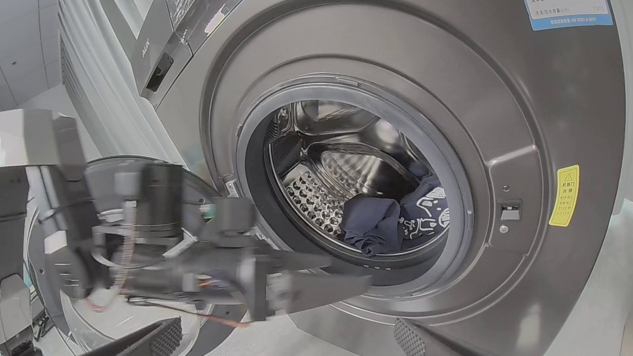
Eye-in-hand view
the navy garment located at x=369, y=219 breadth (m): 0.124
